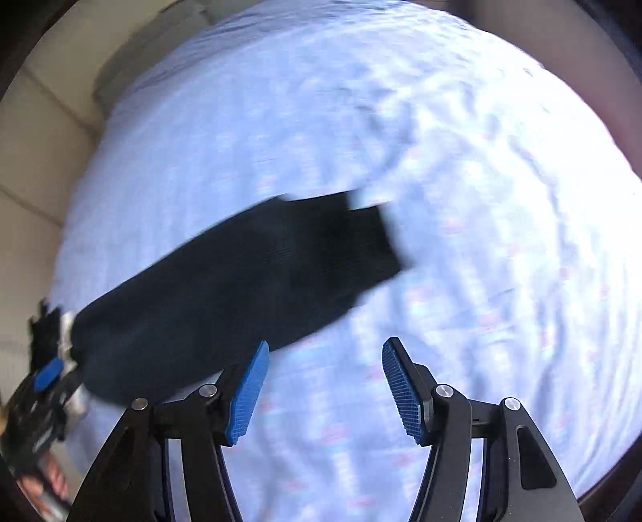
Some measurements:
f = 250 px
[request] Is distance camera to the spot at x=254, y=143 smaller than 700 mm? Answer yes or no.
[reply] Yes
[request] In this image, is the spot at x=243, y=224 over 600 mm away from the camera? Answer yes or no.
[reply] No
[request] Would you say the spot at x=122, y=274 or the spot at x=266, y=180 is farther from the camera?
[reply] The spot at x=122, y=274
